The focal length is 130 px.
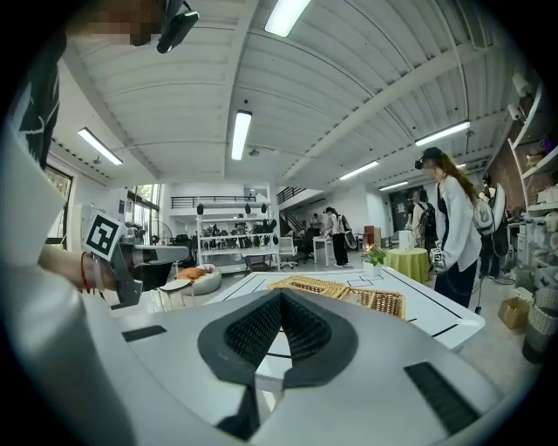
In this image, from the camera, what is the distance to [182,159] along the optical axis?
8.701 feet

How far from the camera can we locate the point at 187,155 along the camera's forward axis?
2536 mm

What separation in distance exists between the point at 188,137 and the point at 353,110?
3.09 metres

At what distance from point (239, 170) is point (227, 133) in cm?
176.1

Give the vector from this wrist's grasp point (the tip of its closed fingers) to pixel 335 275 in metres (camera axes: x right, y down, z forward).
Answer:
(0.287, 0.216, 0.524)

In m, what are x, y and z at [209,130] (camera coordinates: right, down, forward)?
(-1.330, -1.747, 1.952)

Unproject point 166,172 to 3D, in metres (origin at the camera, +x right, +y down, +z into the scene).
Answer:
(-3.387, -1.522, 3.015)

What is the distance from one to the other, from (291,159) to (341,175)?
2.21 meters

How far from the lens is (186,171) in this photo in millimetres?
3180

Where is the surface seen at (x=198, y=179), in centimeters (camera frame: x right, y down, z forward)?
(-253.3, -138.2, 350.5)

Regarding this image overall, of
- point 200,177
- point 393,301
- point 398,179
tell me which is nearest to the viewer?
point 393,301

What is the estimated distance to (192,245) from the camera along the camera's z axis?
10.588 feet

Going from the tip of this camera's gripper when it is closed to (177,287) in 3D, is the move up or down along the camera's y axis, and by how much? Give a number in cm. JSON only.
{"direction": "down", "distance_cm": 78.6}

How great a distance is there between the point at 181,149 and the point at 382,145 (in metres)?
4.78

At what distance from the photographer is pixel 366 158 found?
10.492 feet

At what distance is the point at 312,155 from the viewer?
2916 millimetres

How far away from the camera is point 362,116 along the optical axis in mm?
1589

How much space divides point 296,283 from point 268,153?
10.830 feet

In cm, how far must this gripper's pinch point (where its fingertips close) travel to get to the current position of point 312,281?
32.2

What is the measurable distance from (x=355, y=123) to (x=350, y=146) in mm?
1085

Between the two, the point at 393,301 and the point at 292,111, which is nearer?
the point at 393,301

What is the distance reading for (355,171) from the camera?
126.59 inches

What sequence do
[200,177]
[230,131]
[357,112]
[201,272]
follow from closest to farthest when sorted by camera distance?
[357,112] → [230,131] → [201,272] → [200,177]

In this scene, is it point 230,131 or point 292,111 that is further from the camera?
point 230,131

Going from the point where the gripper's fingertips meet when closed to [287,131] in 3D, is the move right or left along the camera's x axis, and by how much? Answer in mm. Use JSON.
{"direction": "right", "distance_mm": 123}

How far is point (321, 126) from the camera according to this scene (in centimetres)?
214.5

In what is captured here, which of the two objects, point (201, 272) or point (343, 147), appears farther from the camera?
point (343, 147)
